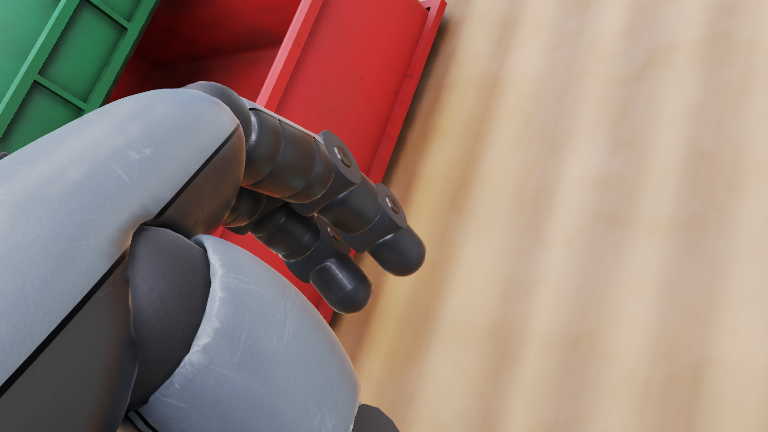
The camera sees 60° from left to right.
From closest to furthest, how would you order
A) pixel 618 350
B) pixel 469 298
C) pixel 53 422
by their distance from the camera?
pixel 53 422 < pixel 618 350 < pixel 469 298

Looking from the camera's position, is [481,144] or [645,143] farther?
[481,144]

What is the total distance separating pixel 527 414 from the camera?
30.5 centimetres

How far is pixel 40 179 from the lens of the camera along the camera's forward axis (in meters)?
0.080

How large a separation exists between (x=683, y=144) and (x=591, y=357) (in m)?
0.113

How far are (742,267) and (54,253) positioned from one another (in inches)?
10.99

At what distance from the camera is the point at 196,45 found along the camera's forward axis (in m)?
0.635

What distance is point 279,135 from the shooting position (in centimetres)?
14.7

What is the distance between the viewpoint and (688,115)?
324 mm

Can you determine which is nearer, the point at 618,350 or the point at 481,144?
the point at 618,350

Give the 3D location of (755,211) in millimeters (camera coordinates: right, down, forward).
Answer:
(160, -2, 285)

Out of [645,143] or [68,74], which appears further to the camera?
[68,74]

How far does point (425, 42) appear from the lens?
0.448 metres

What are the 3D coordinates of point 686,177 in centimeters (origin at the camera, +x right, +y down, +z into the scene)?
(14.2, -1.8, 31.0)

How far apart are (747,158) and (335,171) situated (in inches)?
8.59

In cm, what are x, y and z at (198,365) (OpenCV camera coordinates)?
(-2.3, 1.9, 8.3)

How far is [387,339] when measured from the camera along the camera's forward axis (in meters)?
0.373

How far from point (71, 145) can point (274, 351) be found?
0.131ft

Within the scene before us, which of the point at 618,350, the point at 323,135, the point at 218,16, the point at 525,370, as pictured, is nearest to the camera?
the point at 323,135

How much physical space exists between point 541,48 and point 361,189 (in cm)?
26.2

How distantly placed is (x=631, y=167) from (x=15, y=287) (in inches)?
12.24

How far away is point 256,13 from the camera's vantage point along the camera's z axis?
54.3 centimetres

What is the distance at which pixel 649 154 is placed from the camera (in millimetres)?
327
